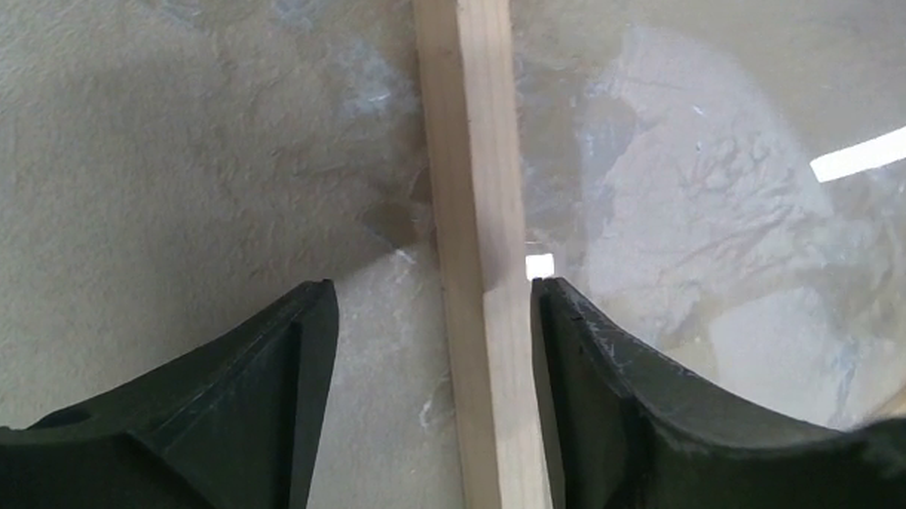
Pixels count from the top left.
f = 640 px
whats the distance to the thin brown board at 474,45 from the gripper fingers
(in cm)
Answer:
~5.9 cm
